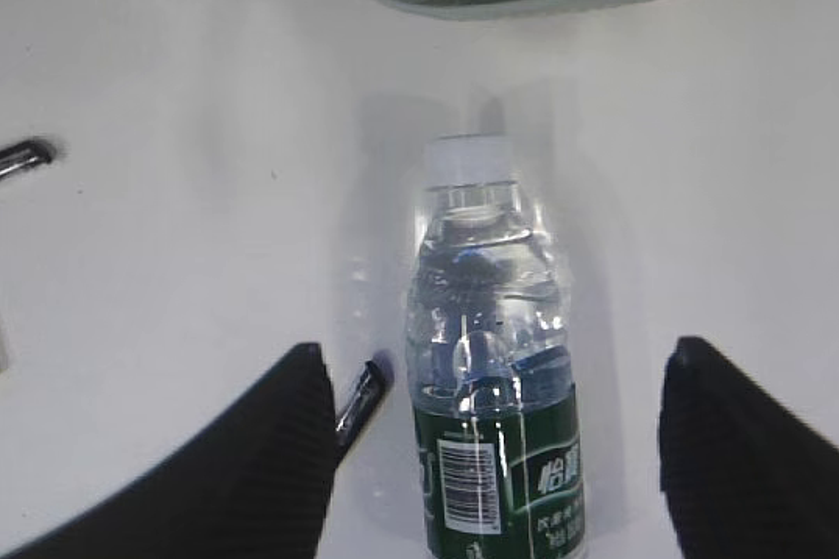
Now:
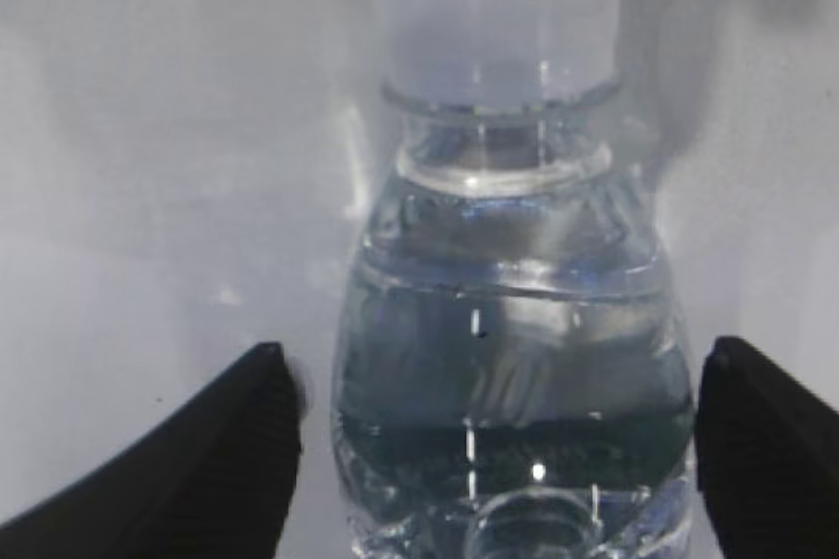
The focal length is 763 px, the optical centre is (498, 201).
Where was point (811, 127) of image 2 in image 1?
[626, 215]
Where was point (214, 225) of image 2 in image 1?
[358, 274]
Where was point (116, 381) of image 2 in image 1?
hidden
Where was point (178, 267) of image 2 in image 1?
[340, 297]
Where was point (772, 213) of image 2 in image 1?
[617, 259]
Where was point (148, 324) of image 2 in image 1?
[323, 329]
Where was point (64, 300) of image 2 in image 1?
[287, 317]
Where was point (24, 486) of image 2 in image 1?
hidden
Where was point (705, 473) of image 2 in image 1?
on the gripper
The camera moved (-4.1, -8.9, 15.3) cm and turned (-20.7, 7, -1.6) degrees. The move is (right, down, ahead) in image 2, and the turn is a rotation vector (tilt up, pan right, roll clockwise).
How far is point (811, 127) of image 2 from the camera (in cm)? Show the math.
In image 1: (626, 215)
Lens distortion: small
Corrected for the turn = (626, 215) rotated by (20.7, -7, 1.6) degrees = (539, -67)
Parallax in x = 539 - 811 = -272 px
Pixels from centre = 539 - 498 = 41 px
Depth = (focal length * move right - pixels from centre * move ahead) / parallax = (763 * (-4.1) - 41 * 15.3) / (-272) = (-3128.3 - 627.3) / (-272) = -3755.6 / (-272) = 13.8 cm
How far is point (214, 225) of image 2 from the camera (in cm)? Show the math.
In image 1: (358, 274)
Lens distortion: small
Corrected for the turn = (358, 274) rotated by (20.7, -7, 1.6) degrees = (253, -15)
Parallax in y = -15 - 225 = -240 px
Pixels from centre = -15 - 201 = -216 px
Depth = (focal length * move down - pixels from centre * move ahead) / parallax = (763 * (-8.9) - (-216) * 15.3) / (-240) = (-6790.7 - (-3304.8)) / (-240) = -3485.9 / (-240) = 14.5 cm
